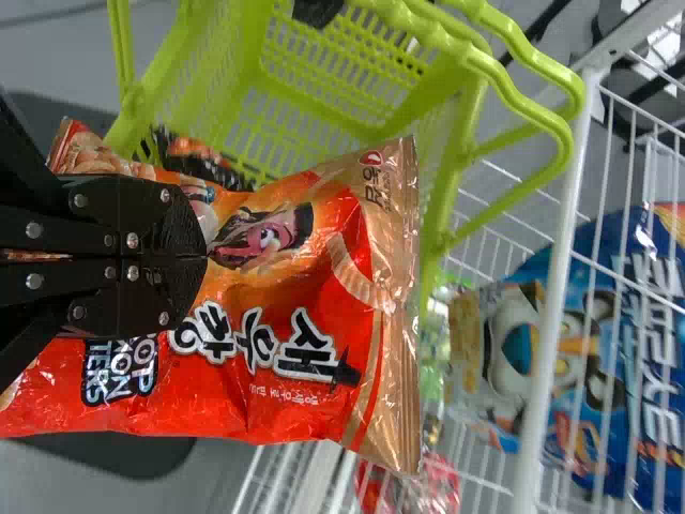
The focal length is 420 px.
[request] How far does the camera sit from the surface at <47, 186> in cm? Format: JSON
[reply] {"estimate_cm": 10.2}
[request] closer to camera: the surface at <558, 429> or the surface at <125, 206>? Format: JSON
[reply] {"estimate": "surface at <125, 206>"}
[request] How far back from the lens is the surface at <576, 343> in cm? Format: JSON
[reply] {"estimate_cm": 40.2}
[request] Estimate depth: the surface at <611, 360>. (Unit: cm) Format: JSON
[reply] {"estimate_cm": 37.2}
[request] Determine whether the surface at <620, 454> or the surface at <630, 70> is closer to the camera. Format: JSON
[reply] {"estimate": "surface at <620, 454>"}
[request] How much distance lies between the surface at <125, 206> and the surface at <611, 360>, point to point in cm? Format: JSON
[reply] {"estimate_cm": 40.5}
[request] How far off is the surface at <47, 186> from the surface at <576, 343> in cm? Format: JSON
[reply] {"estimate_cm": 43.2}
